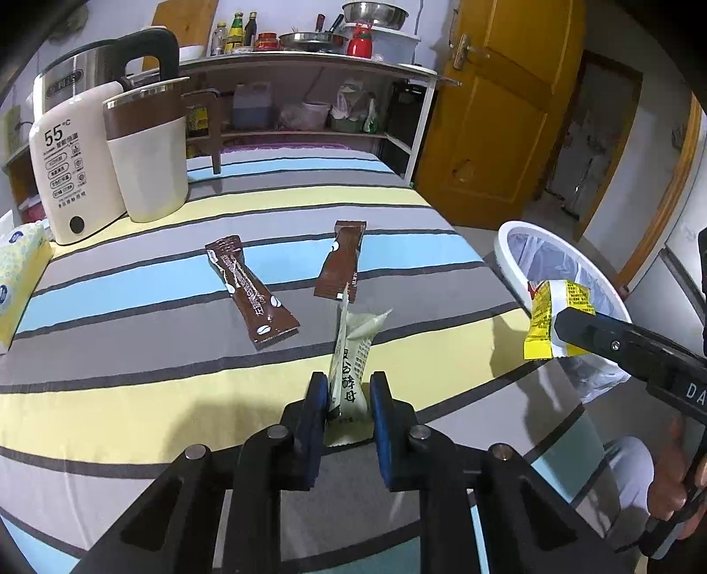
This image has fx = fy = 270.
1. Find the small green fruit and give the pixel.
I don't see any small green fruit in this image.
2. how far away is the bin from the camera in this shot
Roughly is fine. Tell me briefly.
The bin appears at a camera distance of 24 centimetres.
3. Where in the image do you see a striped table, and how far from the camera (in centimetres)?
(133,398), 10 centimetres
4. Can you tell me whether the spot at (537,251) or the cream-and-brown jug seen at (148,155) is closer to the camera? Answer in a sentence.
In this photo, of the spot at (537,251) and the cream-and-brown jug seen at (148,155), the one closer to the camera is the cream-and-brown jug seen at (148,155).
